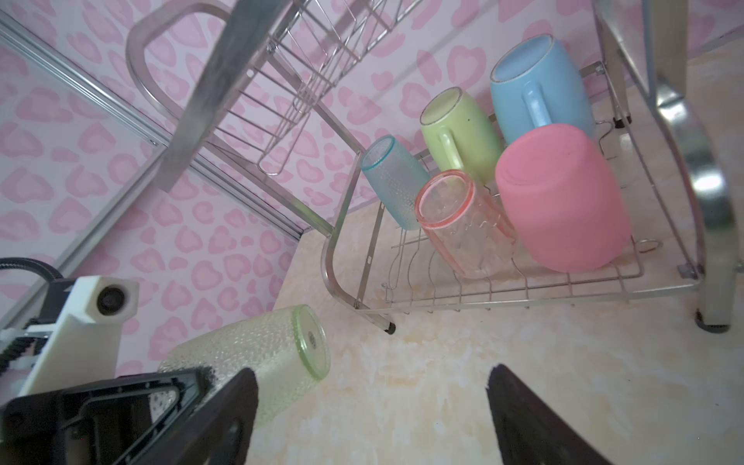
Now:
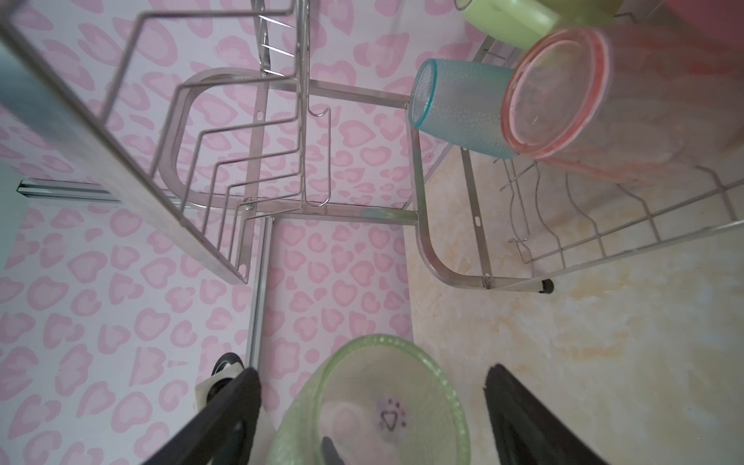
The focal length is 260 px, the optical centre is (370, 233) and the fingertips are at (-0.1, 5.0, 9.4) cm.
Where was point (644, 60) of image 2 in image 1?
[486, 209]
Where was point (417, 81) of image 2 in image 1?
[376, 143]
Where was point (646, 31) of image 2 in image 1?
[491, 199]
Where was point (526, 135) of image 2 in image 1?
[424, 212]
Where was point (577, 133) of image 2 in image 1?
[448, 224]
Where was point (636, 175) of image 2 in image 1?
[464, 269]
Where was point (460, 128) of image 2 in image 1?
[389, 190]
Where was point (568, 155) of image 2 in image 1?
[440, 235]
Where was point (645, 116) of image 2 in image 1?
[477, 236]
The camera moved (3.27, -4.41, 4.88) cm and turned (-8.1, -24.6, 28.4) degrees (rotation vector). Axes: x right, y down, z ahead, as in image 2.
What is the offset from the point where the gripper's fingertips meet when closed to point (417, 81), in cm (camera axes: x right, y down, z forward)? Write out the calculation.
Same point in image 1: (376, 143)
Lens distortion: small, but non-square pixels can throw off triangulation
Estimated depth ≈ 26.2 cm
Right of the camera ≈ 4.8 cm
Down from the camera ≈ -14.3 cm
Offset = (right, down, depth) − fingertips = (4.8, -14.3, 26.2) − (-0.1, 5.0, 9.4) = (4.9, -19.3, 16.8) cm
Would the fingertips close on that exact spot? no
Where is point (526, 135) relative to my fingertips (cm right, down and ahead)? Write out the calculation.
Same point in image 1: (424, 212)
Lens distortion: small, but non-square pixels can throw off triangulation
Estimated depth ≈ 15.9 cm
Right of the camera ≈ 9.6 cm
Down from the camera ≈ -5.6 cm
Offset = (right, down, depth) − fingertips = (9.6, -5.6, 15.9) − (-0.1, 5.0, 9.4) = (9.7, -10.6, 6.5) cm
Would the fingertips close on that exact spot? no
